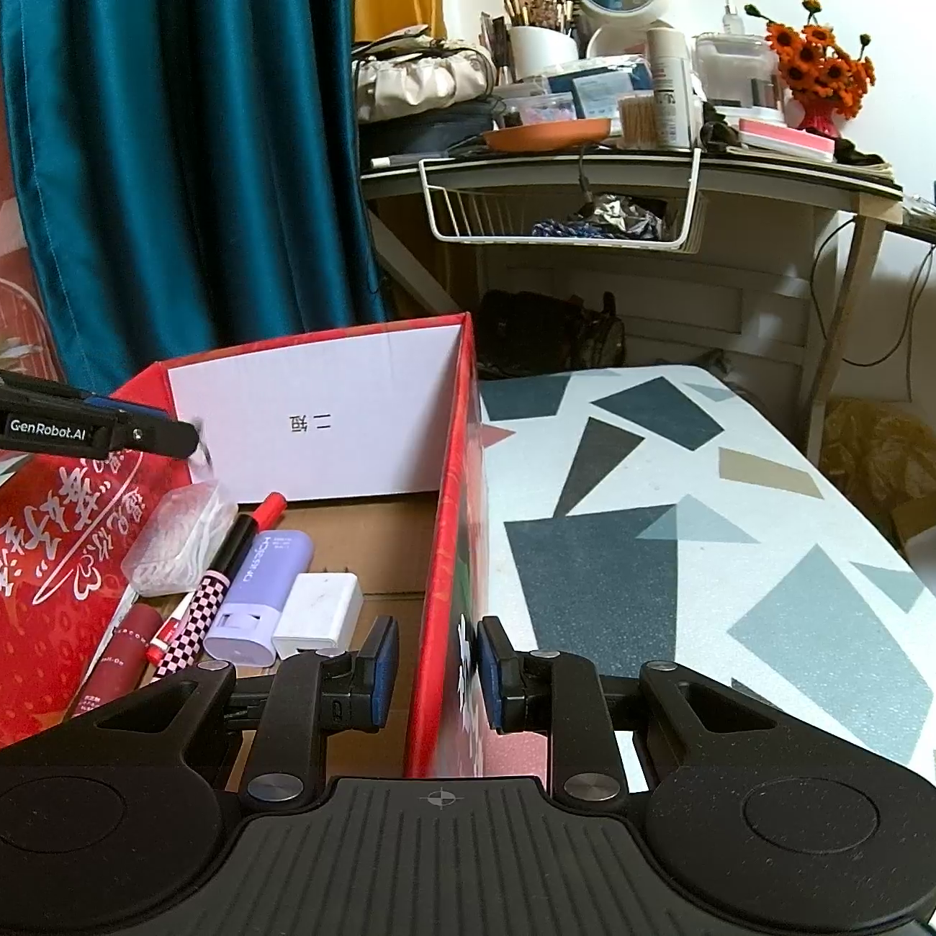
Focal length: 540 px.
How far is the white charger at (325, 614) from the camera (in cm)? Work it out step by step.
Physical span ~ 4.0 cm
Edge pixels: (280, 616), (359, 614)
Span in pixels = sqrt((359 - 280)**2 + (616 - 614)**2) = 79 px
Distance from the camera = focal length * physical span / span in pixels = 540 * 4.0 / 79 = 27.3 cm
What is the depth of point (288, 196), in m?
0.552
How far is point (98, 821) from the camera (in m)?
0.044
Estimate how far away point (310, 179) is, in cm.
55.5
